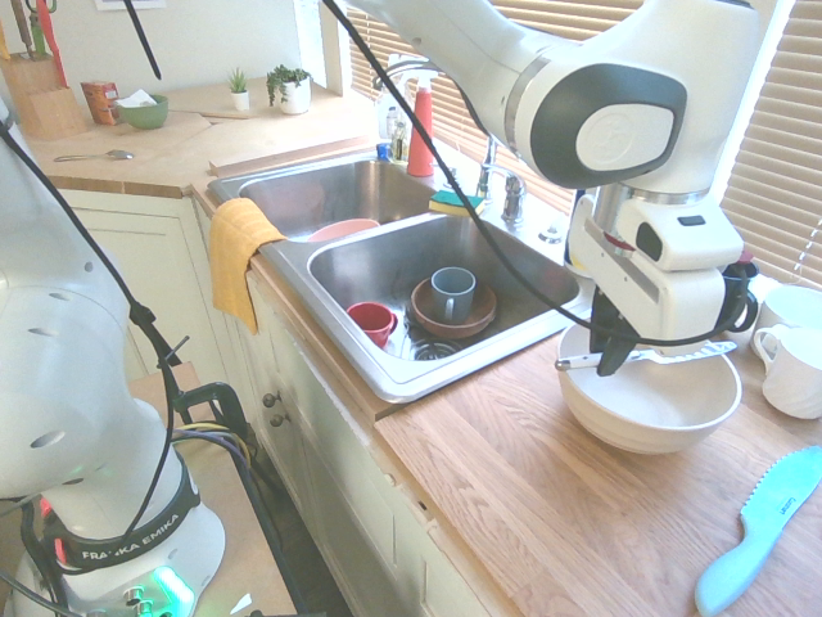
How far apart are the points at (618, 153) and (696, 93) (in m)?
0.070
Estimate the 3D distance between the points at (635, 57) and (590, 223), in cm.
20.4
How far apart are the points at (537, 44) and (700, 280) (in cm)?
21.6
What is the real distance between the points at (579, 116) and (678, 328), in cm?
18.5
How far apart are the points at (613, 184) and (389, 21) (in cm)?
21.7
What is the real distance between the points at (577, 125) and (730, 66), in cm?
11.6
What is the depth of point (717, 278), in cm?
38.6
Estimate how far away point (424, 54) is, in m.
0.406
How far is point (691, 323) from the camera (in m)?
0.395
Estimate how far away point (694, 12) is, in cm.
32.8
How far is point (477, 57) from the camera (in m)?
0.412
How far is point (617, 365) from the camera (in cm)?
52.3
